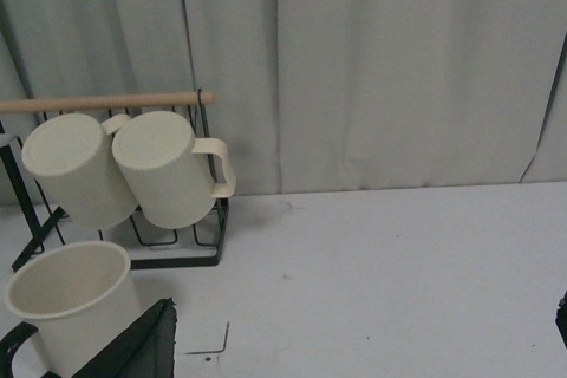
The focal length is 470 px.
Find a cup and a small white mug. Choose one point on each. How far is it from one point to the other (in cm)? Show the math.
Cup: at (71, 295), depth ≈ 42.2 cm
Small white mug: at (66, 154), depth ≈ 42.3 cm
Offset across the image ≈ 12.8 cm
Depth offset = 42.3 - 42.2 = 0.1 cm
Distance = sqrt(offset across the image^2 + depth offset^2) = sqrt(12.8^2 + 0.1^2) = 12.8 cm
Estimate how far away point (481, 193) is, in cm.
65.7
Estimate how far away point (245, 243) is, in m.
0.561
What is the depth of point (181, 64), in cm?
51.9
